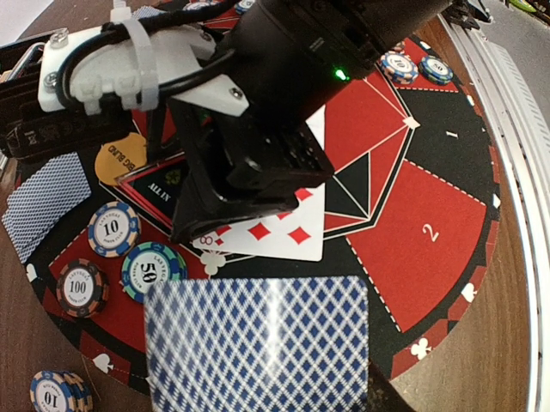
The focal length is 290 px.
Tell me if the spot at pixel [185, 68] is beyond 2 inches from the camera. Answer yes or no.

Yes.

Estimate depth: the spot at pixel [285, 263]. Give it in inches.

About 7.2 inches.

I want to know how far the spot at pixel [58, 326] is from the camera. Give it in inches.

It's about 6.0 inches away.

Depth of the spot at pixel [98, 289] from the viewer, in inches?

About 6.2 inches.

Find the real distance, not the image one, between the spot at pixel [486, 345] and the spot at pixel [479, 205]. Give it in inches.

~4.6 inches

How far is the spot at pixel [185, 68] located from the spot at pixel [58, 326], in inches?

It's about 7.5 inches.

Distance of the spot at pixel [479, 205] from the lens, in inches?

Approximately 8.3 inches.

